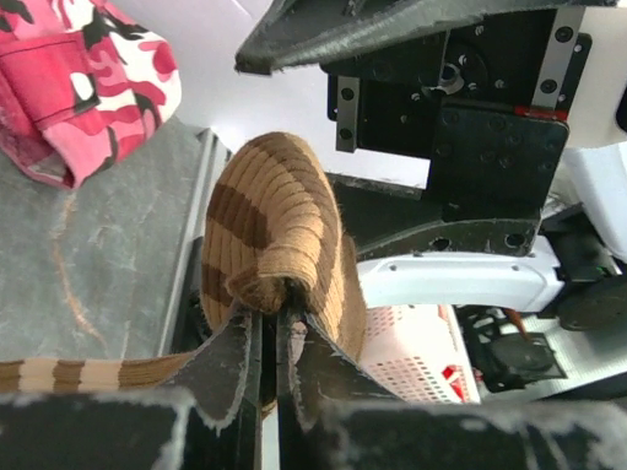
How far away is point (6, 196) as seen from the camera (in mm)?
358

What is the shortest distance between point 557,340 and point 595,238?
3669 mm

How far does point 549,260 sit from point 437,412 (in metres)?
0.471

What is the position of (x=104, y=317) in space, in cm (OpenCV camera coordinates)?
(-15.8, 6.2, 39.1)

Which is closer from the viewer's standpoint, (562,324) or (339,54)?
(339,54)

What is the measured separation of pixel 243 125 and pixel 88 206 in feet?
1.031

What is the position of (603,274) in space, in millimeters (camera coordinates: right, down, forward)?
(240, 32, 456)

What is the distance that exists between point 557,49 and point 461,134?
4.5cm

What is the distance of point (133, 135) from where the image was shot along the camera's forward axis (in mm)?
483

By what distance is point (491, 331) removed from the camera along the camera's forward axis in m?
3.943

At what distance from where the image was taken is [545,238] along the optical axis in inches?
18.99

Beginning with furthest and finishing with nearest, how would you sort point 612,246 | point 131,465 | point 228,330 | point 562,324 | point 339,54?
point 562,324 → point 612,246 → point 339,54 → point 228,330 → point 131,465

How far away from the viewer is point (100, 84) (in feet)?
1.521

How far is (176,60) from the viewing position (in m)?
0.636

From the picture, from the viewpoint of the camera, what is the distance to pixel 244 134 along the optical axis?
0.714 meters

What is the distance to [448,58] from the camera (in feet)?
0.700

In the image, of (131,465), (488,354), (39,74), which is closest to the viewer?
(131,465)

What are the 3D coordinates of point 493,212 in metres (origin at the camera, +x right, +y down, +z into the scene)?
(0.077, -0.010, 0.232)

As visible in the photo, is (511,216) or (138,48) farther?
(138,48)

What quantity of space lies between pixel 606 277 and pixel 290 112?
0.414 meters

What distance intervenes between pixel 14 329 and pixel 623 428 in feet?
1.168

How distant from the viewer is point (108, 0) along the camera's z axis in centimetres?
58.2

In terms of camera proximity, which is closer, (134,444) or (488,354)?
(134,444)
